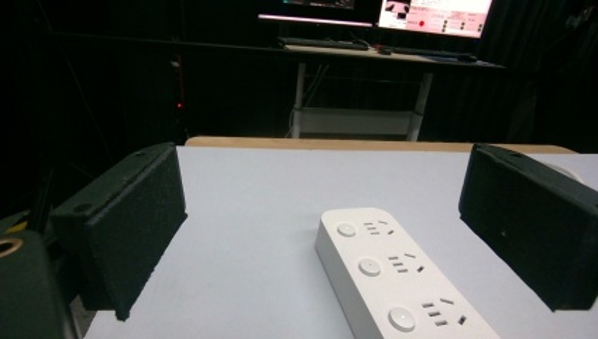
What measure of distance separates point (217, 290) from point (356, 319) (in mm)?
100

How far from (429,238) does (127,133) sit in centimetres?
140.9

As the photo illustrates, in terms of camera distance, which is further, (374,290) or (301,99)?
(301,99)

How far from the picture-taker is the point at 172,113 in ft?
4.584

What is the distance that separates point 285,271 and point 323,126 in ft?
5.705

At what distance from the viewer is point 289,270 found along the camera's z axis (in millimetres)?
248

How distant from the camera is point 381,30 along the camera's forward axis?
67.72 inches

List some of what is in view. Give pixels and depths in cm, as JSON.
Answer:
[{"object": "strip", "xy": [394, 281], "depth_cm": 20.3}]

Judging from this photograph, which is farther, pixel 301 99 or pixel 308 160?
pixel 301 99

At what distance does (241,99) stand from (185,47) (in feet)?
2.500

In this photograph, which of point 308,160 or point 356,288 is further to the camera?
point 308,160

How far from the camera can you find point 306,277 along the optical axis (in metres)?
0.243

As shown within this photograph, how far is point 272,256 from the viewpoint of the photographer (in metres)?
0.261

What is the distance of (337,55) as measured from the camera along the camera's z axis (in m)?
1.254

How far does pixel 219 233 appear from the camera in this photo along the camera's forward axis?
281 mm

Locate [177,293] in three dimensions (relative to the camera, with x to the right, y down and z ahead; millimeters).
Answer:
(-87, 87, 216)

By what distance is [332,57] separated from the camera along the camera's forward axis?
1.241 metres

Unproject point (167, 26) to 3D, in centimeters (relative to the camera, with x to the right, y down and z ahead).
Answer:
(-54.8, -59.6, 126.3)
